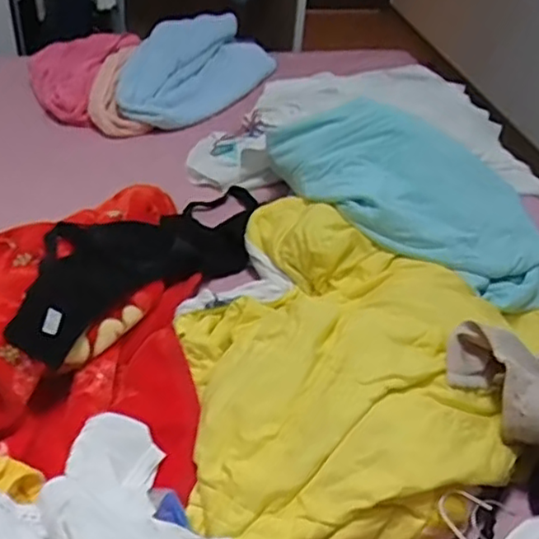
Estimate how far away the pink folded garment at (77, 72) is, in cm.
154.1
